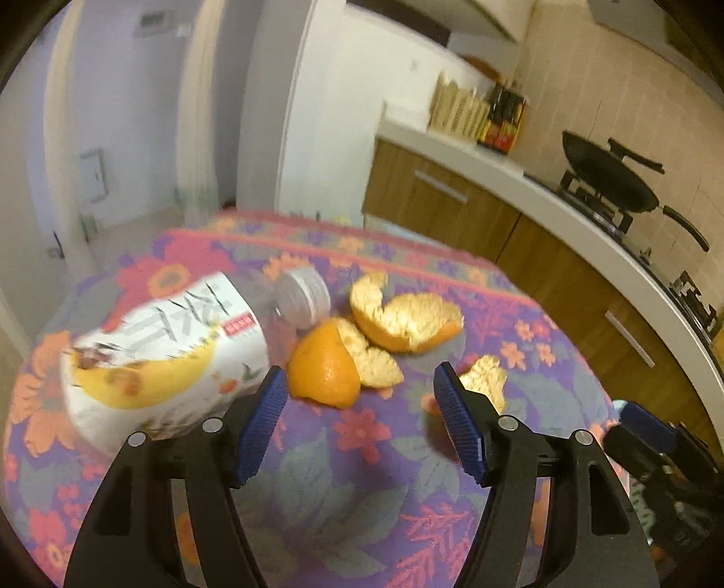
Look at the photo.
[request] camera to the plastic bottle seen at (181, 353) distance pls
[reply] Looks like 10.6 cm.
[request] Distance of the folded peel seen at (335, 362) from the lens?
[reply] Around 16.2 cm.
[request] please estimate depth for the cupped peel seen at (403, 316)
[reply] Roughly 19.1 cm.
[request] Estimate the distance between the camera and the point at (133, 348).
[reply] It's about 9.7 cm away.
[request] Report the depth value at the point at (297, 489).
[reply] 12.3 cm from the camera.
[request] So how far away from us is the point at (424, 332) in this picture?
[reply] Estimated at 18.3 cm.
